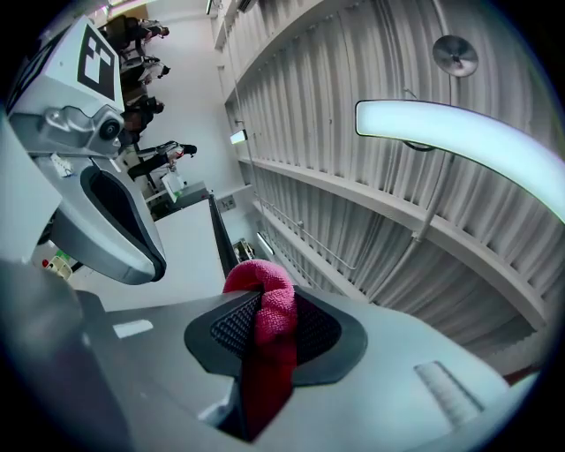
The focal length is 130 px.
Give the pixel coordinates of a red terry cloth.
[267, 305]
